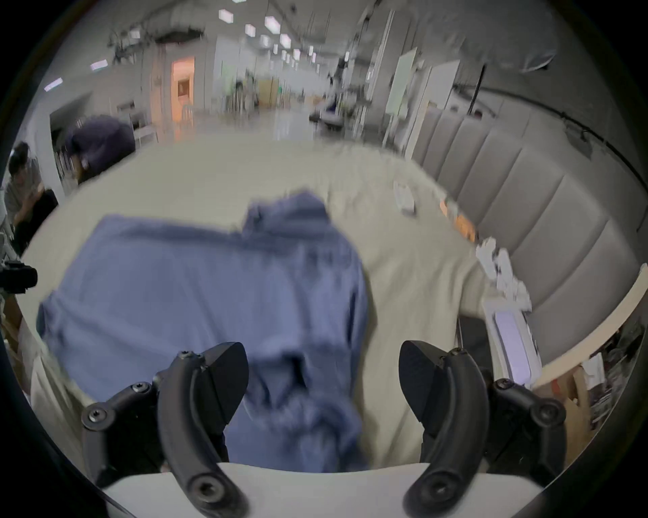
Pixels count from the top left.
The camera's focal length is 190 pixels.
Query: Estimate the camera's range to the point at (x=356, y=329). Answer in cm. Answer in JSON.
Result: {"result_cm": 23.2}
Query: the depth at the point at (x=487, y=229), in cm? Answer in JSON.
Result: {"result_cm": 45.9}
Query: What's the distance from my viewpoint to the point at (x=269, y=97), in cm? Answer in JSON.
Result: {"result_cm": 488.3}
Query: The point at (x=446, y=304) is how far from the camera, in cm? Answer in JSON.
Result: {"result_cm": 30.1}
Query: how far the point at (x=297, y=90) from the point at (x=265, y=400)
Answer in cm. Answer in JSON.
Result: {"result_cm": 741.5}
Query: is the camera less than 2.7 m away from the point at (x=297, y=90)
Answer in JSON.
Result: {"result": false}
